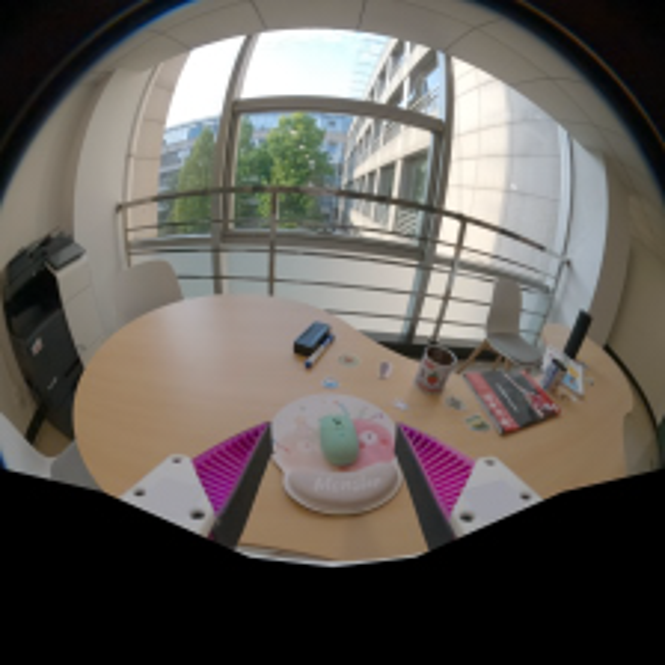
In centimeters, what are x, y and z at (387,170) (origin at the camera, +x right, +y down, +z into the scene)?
(36.9, -109.1, 149.0)

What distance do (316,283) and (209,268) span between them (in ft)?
2.700

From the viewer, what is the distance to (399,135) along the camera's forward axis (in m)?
1.358

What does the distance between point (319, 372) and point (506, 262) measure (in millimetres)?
2044

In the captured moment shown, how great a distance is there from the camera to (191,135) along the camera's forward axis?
4.023ft

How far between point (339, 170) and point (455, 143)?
0.950 m

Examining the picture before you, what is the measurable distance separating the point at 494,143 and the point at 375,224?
1.409m

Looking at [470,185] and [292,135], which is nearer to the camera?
[292,135]

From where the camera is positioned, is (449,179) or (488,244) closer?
(449,179)

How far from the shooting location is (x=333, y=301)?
1904 mm

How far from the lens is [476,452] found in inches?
15.62

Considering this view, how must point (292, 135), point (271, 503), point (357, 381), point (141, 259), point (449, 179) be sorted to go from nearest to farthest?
point (271, 503), point (357, 381), point (292, 135), point (449, 179), point (141, 259)

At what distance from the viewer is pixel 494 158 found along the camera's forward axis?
1455mm

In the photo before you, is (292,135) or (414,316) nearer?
(292,135)

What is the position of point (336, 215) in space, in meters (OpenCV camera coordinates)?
(0.026, -0.774, 1.611)

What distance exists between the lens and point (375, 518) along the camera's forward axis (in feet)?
0.960

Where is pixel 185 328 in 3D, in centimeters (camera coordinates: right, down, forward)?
(-42.5, -1.0, 66.4)

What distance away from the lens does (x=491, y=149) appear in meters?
1.422

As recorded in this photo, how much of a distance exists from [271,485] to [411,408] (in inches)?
12.26

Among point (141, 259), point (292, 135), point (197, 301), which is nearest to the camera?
point (197, 301)

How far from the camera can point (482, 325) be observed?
1.933m

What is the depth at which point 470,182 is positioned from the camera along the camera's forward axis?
60.31 inches

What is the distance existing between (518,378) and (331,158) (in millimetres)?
1616
